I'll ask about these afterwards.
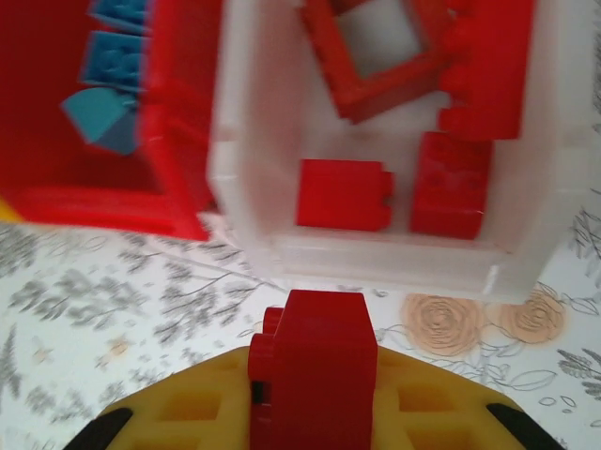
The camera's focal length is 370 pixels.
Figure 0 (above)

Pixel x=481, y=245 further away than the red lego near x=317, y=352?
Yes
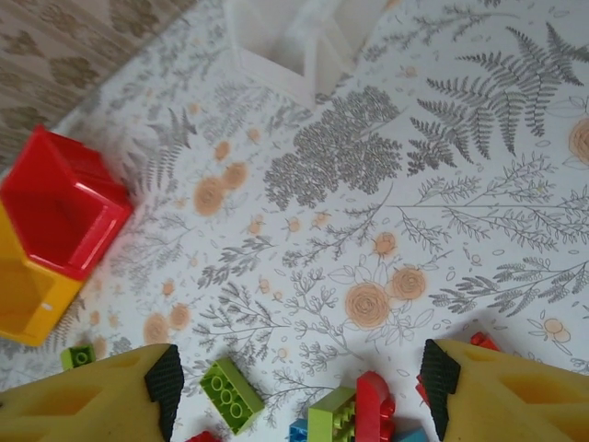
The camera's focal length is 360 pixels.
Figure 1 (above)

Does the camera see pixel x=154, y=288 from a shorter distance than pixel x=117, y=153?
Yes
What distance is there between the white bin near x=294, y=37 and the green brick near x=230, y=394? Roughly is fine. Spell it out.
Thirty-eight centimetres
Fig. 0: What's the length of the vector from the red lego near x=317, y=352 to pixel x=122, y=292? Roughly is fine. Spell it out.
Twenty centimetres
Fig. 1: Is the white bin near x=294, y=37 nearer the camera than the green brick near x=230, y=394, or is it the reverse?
The green brick
